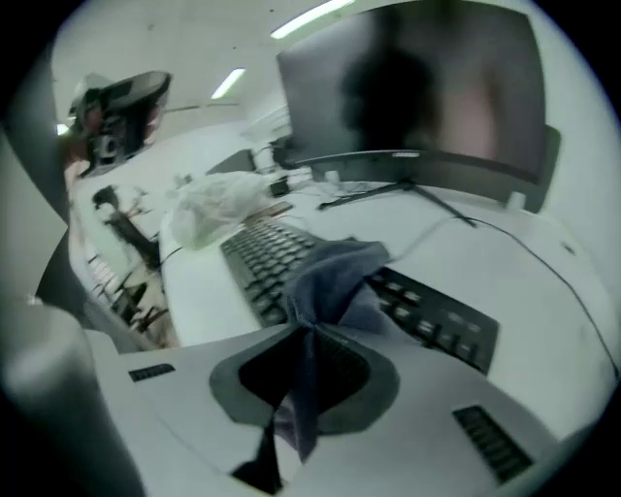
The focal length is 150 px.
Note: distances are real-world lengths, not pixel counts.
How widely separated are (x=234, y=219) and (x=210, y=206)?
0.248 feet

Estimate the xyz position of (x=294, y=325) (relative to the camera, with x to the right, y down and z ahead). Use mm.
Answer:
(-12, 54, 98)

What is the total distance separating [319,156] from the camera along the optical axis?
355mm

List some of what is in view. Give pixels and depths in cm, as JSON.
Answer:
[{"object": "keyboard", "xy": [259, 255], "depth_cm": 21.4}, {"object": "cloth", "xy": [332, 281], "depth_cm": 12.4}]

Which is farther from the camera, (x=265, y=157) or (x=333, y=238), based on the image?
(x=265, y=157)

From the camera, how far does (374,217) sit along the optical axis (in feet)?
0.891

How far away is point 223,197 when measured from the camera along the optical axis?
1.165ft

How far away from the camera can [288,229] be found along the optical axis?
0.259 metres

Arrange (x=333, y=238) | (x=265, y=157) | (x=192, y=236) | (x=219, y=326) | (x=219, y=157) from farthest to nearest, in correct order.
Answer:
(x=265, y=157)
(x=219, y=157)
(x=192, y=236)
(x=333, y=238)
(x=219, y=326)

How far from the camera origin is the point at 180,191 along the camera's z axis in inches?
12.11

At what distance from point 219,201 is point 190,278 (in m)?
0.217

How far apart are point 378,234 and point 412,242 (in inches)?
2.15

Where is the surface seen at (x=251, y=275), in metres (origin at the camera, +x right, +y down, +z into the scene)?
(-0.080, 0.033, 0.186)

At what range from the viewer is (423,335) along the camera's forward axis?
0.292 ft

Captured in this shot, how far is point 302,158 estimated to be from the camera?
1.272ft

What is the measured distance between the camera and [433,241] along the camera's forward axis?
18.7 centimetres

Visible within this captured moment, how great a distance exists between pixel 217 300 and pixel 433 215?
1.307 feet

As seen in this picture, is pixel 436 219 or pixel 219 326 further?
pixel 436 219
